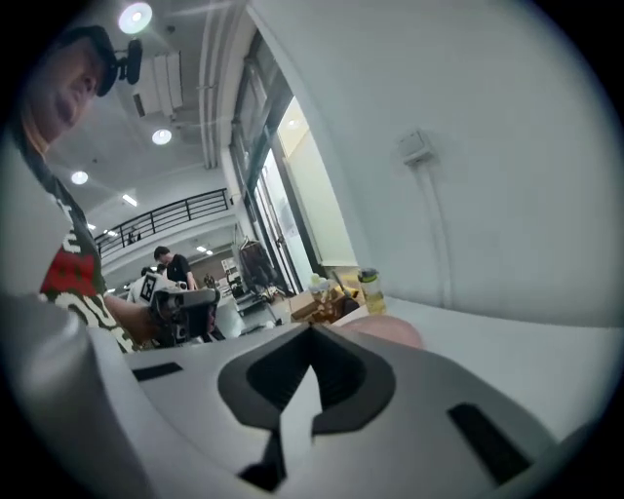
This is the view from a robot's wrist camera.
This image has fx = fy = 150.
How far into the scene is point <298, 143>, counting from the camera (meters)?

1.32 m

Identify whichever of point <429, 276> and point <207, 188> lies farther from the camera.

Point <207, 188>

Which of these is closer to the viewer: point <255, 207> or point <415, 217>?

Point <415, 217>

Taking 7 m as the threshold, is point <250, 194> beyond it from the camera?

No

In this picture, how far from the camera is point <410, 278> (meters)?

0.49 m

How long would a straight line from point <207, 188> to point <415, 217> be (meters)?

5.27 m

